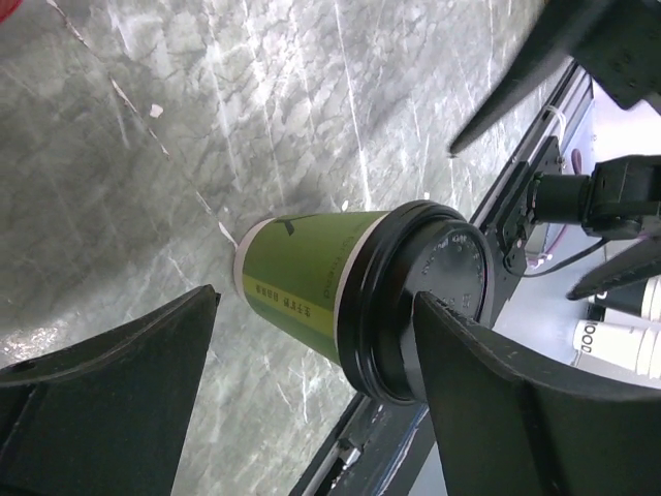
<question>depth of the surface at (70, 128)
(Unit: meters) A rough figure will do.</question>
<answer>Depth: 0.17 m.</answer>
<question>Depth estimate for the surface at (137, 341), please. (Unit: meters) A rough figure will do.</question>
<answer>0.09 m.</answer>
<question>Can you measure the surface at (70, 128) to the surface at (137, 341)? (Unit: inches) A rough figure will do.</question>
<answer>Roughly 5 in in a straight line.</answer>
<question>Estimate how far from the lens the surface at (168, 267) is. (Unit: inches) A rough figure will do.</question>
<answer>Depth: 8 in.</answer>
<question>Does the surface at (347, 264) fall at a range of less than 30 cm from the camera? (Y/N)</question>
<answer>Y.</answer>
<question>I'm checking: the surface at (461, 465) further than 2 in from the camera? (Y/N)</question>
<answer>Y.</answer>
